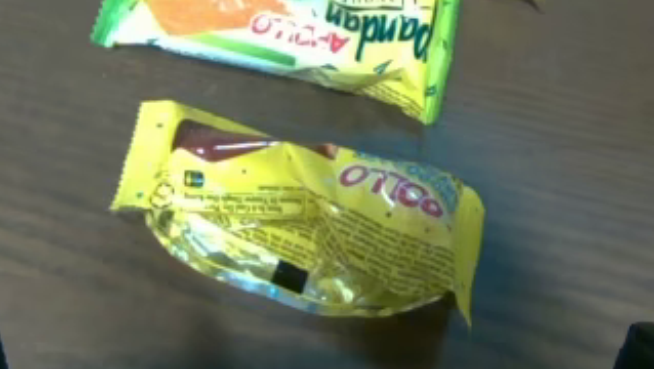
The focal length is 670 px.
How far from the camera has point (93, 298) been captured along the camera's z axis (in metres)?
0.193

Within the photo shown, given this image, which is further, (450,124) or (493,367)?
(450,124)

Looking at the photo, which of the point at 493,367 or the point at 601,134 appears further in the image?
the point at 601,134

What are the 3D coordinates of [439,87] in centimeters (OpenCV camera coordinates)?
(3.8, -3.4, 22.8)

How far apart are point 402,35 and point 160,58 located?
0.086 meters

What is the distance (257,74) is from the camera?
235 millimetres

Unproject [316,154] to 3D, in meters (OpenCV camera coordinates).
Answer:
(-0.003, -0.009, 0.195)

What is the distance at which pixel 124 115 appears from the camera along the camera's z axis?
0.725 ft

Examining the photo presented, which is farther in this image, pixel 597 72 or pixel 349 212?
pixel 597 72

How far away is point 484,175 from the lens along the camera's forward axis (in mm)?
229

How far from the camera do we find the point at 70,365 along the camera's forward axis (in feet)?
0.605

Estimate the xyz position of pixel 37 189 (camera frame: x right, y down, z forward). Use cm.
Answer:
(-9.0, 0.1, 20.5)

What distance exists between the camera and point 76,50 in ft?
0.756

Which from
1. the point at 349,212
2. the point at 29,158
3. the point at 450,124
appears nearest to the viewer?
the point at 349,212

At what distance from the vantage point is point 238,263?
0.198 meters

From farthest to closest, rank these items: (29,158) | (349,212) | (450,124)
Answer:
1. (450,124)
2. (29,158)
3. (349,212)

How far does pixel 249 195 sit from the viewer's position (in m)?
0.190

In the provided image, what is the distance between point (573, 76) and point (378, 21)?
84mm

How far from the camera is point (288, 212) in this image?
7.57 inches

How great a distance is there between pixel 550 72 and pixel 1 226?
199 millimetres

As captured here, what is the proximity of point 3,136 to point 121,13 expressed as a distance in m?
0.057

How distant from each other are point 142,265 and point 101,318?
1.9 centimetres

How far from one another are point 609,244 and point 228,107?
0.441 feet
